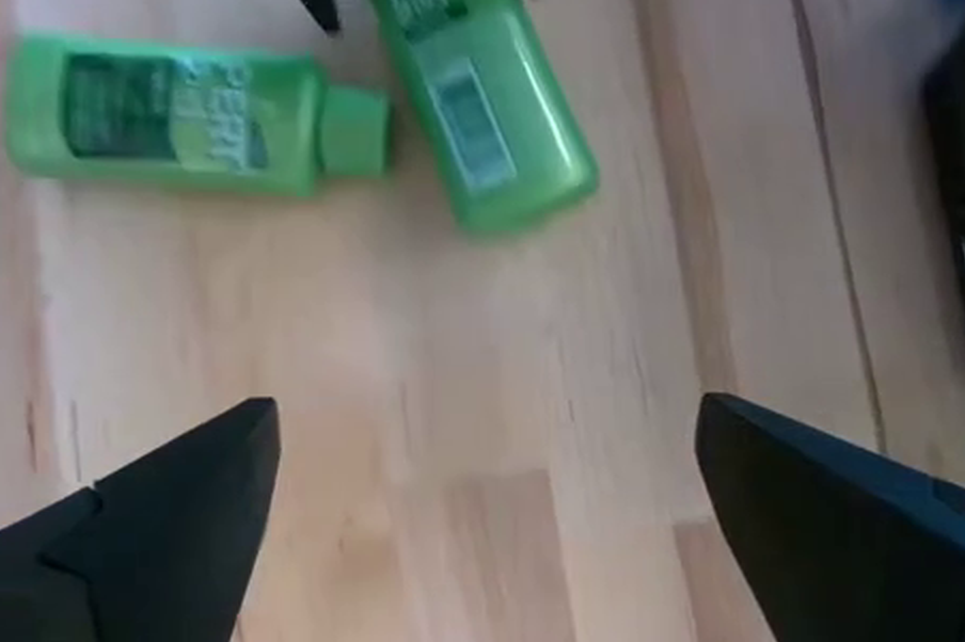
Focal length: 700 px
how much left or right till im lined up with the green Pert bottle located at (515, 158)

Best guess: 7 millimetres right.

How far does the TCP still need to travel forward to reach the level of the green Pert bottle located at (515, 158)?

Something like 73 millimetres.

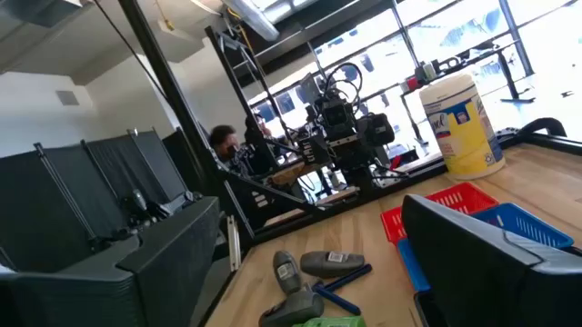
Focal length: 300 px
how much left or right till im lined up with the blue basket located at (507, 217)

Best guess: 271 millimetres right.

How far does the TCP still need to travel forward to reach the level of the blue basket located at (507, 217)?

Something like 236 millimetres.

